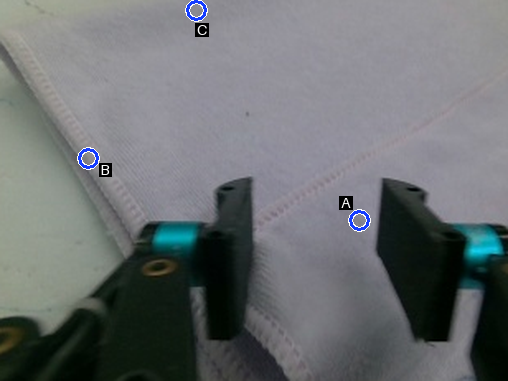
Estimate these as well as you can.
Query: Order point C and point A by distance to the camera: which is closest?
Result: point A
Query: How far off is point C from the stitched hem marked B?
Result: 10.8 centimeters
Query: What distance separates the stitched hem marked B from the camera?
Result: 10.6 centimeters
